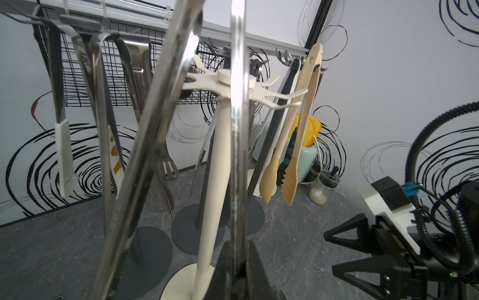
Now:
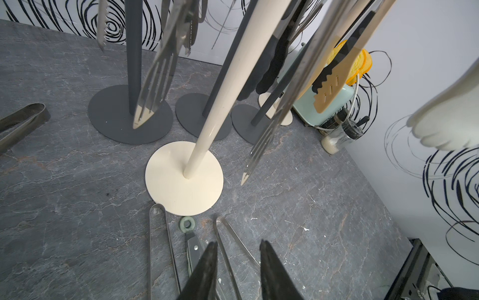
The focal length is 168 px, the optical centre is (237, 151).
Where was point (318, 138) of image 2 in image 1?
[305, 193]
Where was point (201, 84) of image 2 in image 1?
[189, 194]
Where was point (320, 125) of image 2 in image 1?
[303, 180]
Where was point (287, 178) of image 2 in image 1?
[289, 255]
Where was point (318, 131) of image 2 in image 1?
[303, 186]
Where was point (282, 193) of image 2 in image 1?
[288, 276]
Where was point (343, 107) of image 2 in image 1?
[315, 161]
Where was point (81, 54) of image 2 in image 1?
[86, 220]
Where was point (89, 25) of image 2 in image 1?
[89, 189]
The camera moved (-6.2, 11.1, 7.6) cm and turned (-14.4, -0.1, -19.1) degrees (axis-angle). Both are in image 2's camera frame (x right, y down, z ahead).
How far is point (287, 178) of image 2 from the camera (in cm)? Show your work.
In image 1: (289, 255)
Lens distortion: small, but non-square pixels can throw off triangulation
Depth by eye ~ 43.2 cm
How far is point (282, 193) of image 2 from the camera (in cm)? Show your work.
In image 1: (288, 276)
Lens distortion: small, but non-square pixels can throw off triangulation
Depth by eye ~ 39.8 cm
